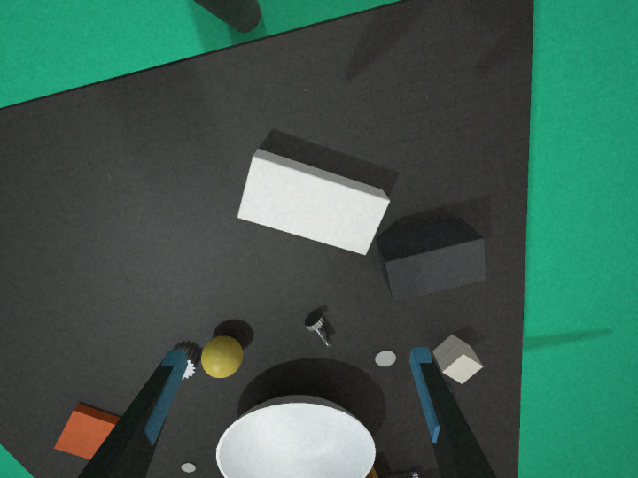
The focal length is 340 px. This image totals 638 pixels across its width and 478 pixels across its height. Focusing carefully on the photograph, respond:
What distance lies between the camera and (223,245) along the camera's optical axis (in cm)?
30.9

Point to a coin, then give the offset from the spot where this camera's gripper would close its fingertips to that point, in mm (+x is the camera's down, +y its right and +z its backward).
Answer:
(385, 358), offset (87, 81, -246)

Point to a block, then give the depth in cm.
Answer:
[312,203], 26.3 cm

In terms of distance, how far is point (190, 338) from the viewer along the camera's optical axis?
0.35 m

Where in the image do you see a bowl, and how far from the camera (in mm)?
(296,442), 422 mm

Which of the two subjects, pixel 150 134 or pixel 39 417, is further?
pixel 39 417

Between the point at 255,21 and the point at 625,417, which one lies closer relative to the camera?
the point at 255,21

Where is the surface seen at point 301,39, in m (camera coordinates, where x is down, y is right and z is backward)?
(-0.142, -0.012, -0.242)

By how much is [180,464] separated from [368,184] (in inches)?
16.93

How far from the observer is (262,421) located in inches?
15.90

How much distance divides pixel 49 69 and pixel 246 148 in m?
0.96

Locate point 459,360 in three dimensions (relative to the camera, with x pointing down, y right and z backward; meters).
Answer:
(0.122, 0.140, -0.340)

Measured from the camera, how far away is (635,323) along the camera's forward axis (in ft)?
4.32

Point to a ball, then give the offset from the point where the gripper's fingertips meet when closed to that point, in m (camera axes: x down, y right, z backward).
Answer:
(221, 357), offset (0.068, -0.084, -0.195)

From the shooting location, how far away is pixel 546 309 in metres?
1.27

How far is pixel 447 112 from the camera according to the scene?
0.27 metres

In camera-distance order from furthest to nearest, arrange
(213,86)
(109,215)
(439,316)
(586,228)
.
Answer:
(586,228) → (439,316) → (109,215) → (213,86)

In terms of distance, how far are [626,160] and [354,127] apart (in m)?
1.20

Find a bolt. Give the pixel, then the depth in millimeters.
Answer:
[315,324], 328 millimeters

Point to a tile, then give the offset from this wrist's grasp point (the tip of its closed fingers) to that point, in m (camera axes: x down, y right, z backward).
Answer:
(85,431), offset (0.180, -0.262, -0.268)

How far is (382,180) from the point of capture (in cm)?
28.8

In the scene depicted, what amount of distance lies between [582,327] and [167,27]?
1.71m

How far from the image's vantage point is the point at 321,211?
266 mm
